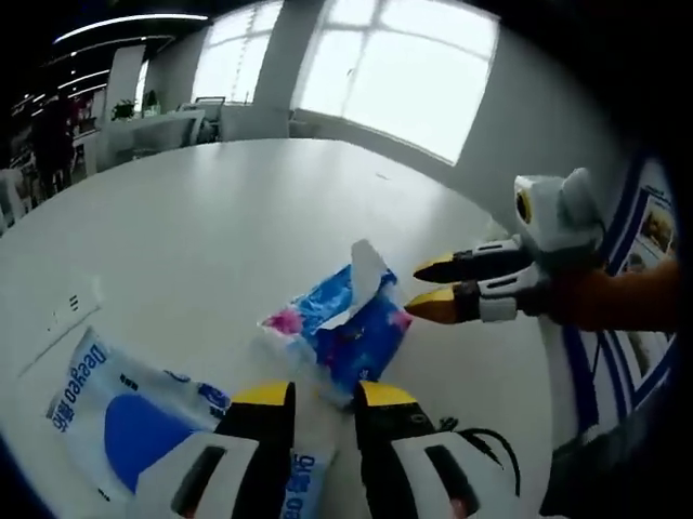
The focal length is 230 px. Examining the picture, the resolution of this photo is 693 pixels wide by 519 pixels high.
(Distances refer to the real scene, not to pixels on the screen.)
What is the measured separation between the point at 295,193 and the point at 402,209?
0.853 ft

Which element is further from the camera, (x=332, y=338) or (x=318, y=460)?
(x=332, y=338)

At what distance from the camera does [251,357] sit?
7.09 inches

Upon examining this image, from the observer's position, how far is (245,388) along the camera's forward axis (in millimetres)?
158

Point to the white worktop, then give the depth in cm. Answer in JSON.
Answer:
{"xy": [195, 204], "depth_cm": 33.5}

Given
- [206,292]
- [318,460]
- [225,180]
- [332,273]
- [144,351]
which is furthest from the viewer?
[225,180]

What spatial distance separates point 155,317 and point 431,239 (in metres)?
0.476

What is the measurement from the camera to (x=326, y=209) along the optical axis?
1.378ft

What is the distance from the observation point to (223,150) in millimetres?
616

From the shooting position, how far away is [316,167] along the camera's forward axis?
627mm

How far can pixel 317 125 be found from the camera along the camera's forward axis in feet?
7.151

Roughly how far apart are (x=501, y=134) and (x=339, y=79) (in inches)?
69.23

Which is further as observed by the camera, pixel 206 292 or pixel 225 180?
pixel 225 180

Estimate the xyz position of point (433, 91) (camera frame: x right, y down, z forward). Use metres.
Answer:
(0.884, -1.664, 1.440)

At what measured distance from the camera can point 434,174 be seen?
1.789 meters

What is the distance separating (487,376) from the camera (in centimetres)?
21.5

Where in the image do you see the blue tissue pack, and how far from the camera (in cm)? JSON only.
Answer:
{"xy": [344, 323], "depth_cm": 17.0}

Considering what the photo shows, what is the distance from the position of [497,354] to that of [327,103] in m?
2.764

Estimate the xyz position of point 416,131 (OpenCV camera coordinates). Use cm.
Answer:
(75.3, -134.8, 175.7)
